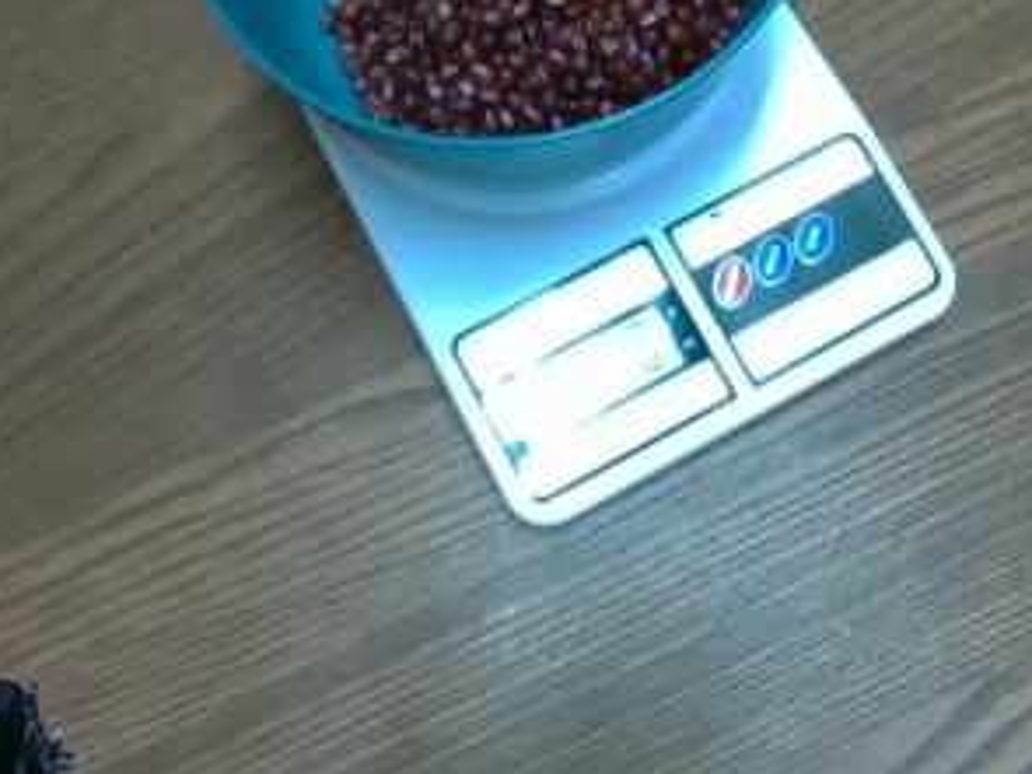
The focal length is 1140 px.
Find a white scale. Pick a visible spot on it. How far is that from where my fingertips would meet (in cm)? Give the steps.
Where the fingertips would meet: at (589, 748), depth ≈ 9.5 cm
White scale: at (641, 295), depth ≈ 34.4 cm
Ahead = object depth - fingertip depth = 34.4 - 9.5 = 24.9 cm
Right of the fingertips ≈ 1.3 cm
Down from the fingertips ≈ -4.9 cm
Distance = √(ahead² + right² + down²) = √(24.9² + 1.3² + (-4.9)²) = 25.4 cm
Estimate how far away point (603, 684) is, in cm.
33.3
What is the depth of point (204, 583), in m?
0.345
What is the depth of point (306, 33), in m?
0.340
